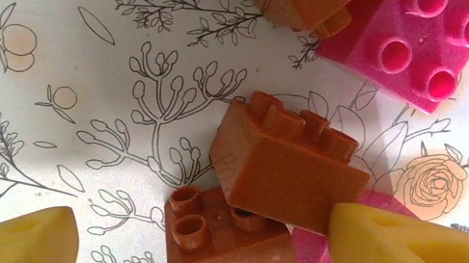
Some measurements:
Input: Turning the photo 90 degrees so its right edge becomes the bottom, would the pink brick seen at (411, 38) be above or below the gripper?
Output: below
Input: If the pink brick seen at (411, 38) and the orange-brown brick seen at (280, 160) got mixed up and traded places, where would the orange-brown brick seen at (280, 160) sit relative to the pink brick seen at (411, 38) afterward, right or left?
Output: right
